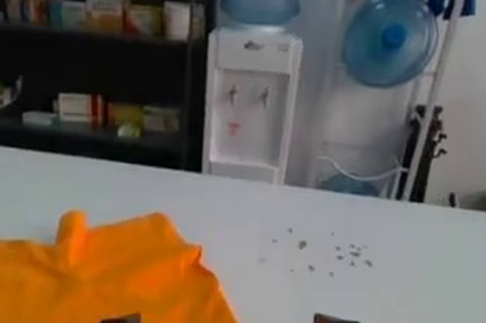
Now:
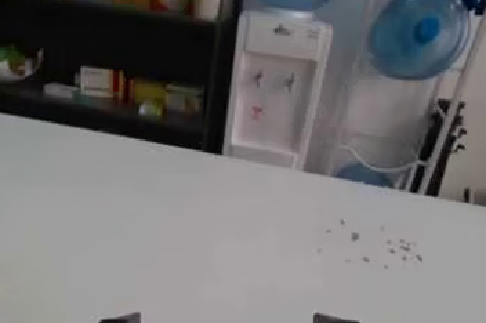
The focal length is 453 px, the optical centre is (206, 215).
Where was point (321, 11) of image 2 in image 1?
[290, 25]
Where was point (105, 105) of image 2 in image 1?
[84, 130]
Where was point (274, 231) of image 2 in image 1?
[218, 243]
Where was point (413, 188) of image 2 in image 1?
[397, 195]
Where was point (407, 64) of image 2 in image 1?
[379, 71]
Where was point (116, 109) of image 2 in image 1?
[95, 133]
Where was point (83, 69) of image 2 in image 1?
[61, 96]
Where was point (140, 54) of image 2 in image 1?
[117, 78]
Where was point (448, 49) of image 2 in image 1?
[417, 53]
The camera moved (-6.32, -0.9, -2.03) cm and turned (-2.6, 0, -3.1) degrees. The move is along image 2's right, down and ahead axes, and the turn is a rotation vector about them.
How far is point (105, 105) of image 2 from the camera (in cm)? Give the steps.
Match in image 1: (84, 130)
Lens distortion: small
Without the rotation = (84, 130) rotated by (2.6, 0, 3.1) degrees = (88, 102)
Parallax in x = 88 − 105 = -17 px
Pixels from centre = 88 − 206 = -118 px
Depth = (focal length × move right − pixels from centre × move ahead) ÷ parallax = (453 × (-6.32) − (-118) × (-2.03)) ÷ (-17) = (-2862.96 − 239.54) ÷ (-17) = -3102.5 ÷ (-17) = 182.5 cm
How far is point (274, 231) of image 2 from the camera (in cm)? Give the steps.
Match in image 1: (218, 243)
Lens distortion: small
Without the rotation = (218, 243) rotated by (2.6, 0, 3.1) degrees = (217, 223)
Parallax in x = 217 − 274 = -57 px
Pixels from centre = 217 − 206 = 11 px
Depth = (focal length × move right − pixels from centre × move ahead) ÷ parallax = (453 × (-6.32) − 11 × (-2.03)) ÷ (-57) = (-2862.96 − (-22.33)) ÷ (-57) = -2840.63 ÷ (-57) = 49.8 cm
